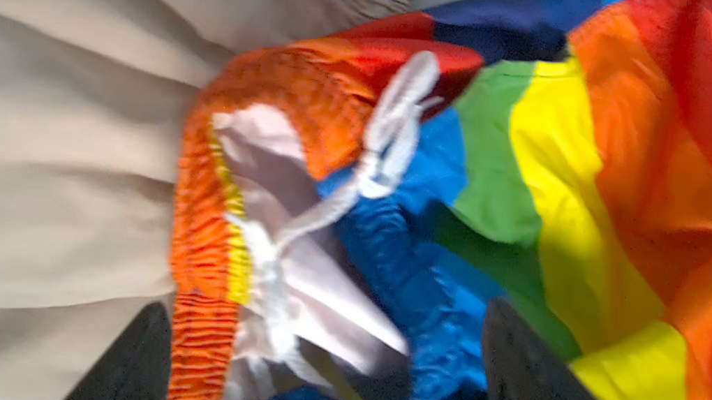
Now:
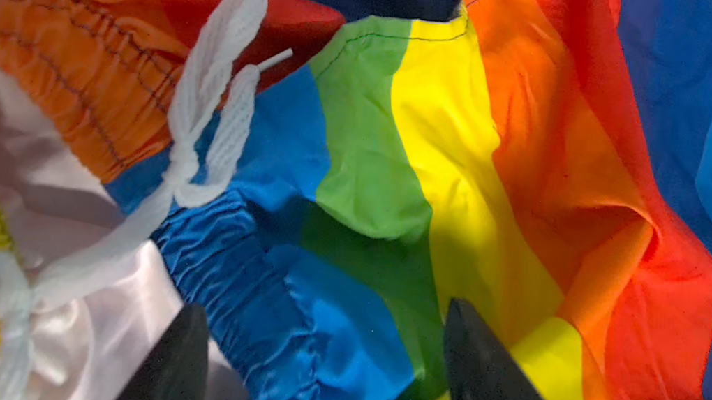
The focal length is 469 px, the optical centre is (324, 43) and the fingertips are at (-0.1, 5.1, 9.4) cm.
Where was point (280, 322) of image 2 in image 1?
[430, 299]
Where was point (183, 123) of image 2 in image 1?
[371, 144]
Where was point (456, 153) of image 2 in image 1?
[564, 174]
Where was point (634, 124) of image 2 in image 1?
out of view
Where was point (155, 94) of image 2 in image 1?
[353, 124]
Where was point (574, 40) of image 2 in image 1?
[676, 75]
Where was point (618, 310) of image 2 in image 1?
out of view
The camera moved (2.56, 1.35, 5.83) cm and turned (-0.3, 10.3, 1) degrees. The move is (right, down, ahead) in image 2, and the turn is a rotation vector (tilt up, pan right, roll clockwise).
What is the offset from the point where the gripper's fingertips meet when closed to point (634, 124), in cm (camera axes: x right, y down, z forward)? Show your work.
Match in image 1: out of view, so can't triangulate
Depth by eye ~ 23.8 cm
Right of the camera ~ 15.8 cm
Down from the camera ~ 3.8 cm
From the fingertips = (right, down, depth) - fingertips = (15.8, 3.8, 23.8) - (-0.1, 5.1, 9.4) = (15.9, -1.3, 14.4) cm
Between the fingers? no
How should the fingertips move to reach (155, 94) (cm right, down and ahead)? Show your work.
Match in image 1: (353, 124)
Lens distortion: small
Corrected for the turn = (353, 124) rotated by (0.3, -10.3, -1) degrees = (270, 122)
Parallax in x = 270 - 155 = 115 px
Pixels from centre = 270 - 324 = -54 px
Depth = (focal length * move right - pixels from centre * move ahead) / parallax = (469 * 2.56 - (-54) * 5.83) / 115 = (1200.64 - (-314.82)) / 115 = 1515.46 / 115 = 13.2 cm
Right of the camera = (x - centre x) * depth / focal length = (155 - 324) * 13.2 / 469 = -4.8 cm
Down from the camera = (y - centre y) * depth / focal length = (94 - 43) * 13.2 / 469 = 1.4 cm
From the fingertips = (right, down, depth) - fingertips = (-4.8, 1.4, 13.2) - (-0.1, 5.1, 9.4) = (-4.7, -3.7, 3.8) cm
Between the fingers? no
